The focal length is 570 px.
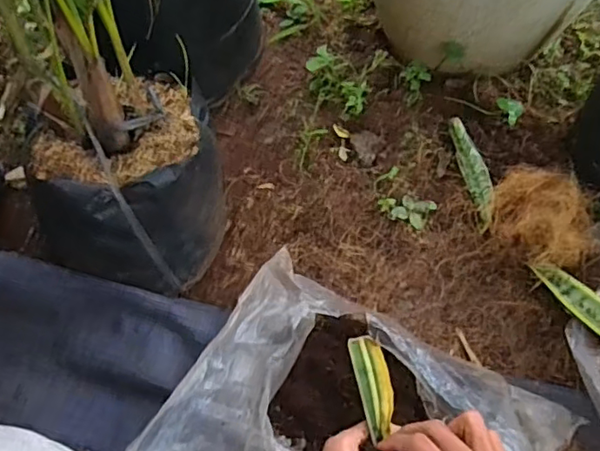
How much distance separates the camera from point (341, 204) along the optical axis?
721 mm

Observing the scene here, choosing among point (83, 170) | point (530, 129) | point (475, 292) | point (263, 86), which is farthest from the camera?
point (263, 86)

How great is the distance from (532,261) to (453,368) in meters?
0.16

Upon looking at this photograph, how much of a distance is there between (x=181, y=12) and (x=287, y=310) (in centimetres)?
38.4

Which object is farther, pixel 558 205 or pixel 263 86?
pixel 263 86

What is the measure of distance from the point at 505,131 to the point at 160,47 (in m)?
0.46

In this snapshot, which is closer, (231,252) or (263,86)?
(231,252)

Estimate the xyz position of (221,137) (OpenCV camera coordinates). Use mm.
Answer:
(-107, -121, 778)

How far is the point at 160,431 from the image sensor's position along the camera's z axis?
53.7cm

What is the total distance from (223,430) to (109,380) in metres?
0.13

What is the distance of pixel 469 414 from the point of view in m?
0.46

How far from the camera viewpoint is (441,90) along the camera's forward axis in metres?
0.79

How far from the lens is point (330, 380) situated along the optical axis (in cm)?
59.3

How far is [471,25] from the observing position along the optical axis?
697 mm

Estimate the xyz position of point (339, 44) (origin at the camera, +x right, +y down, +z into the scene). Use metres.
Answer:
(0.062, -0.282, 0.882)

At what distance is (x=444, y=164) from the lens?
743 millimetres

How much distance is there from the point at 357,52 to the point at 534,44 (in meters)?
0.26

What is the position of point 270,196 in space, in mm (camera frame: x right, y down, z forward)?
(-37, -37, 728)

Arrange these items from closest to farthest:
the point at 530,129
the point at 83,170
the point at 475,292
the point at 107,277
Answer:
the point at 83,170, the point at 107,277, the point at 475,292, the point at 530,129

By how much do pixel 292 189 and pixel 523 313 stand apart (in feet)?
1.04

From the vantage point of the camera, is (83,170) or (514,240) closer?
(83,170)

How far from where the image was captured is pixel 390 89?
788mm

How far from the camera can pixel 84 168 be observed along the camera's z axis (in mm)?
522
